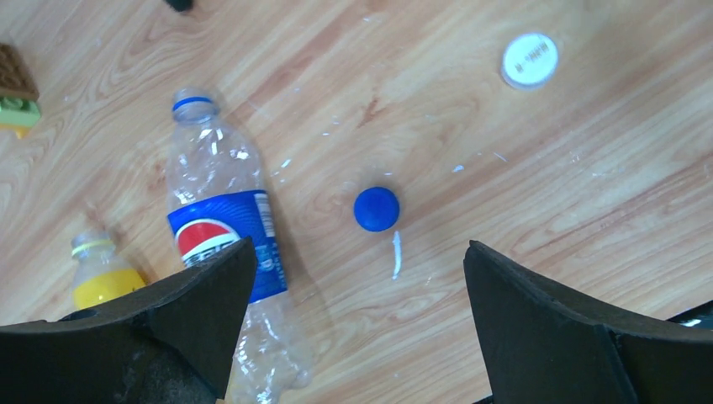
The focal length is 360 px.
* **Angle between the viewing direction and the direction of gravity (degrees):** 19
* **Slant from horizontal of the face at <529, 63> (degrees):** 1
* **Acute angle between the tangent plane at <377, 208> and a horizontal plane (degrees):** 10
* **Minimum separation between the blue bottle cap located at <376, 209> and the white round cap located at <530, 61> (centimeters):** 9.6
